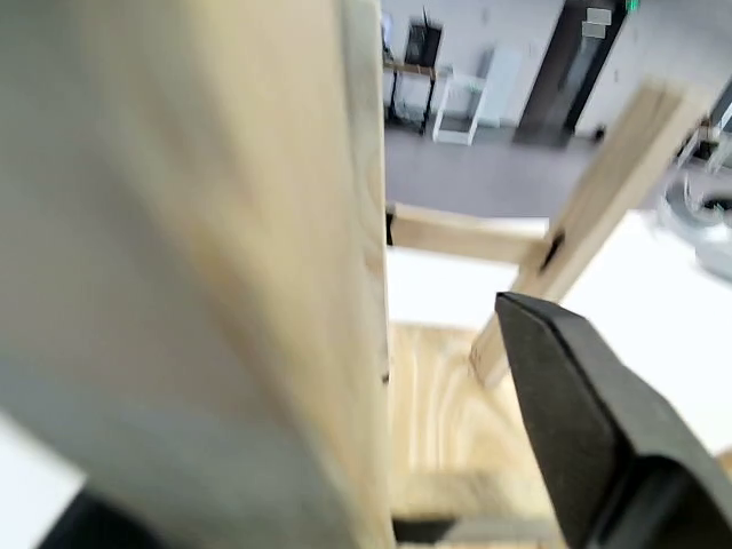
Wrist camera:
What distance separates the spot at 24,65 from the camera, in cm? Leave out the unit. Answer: 6.7
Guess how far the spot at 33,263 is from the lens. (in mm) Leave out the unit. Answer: 55
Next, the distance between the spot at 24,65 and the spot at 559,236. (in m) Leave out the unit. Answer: 0.242
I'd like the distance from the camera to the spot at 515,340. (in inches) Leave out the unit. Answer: 3.2
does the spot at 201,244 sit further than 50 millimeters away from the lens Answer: yes
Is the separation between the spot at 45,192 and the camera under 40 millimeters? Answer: no
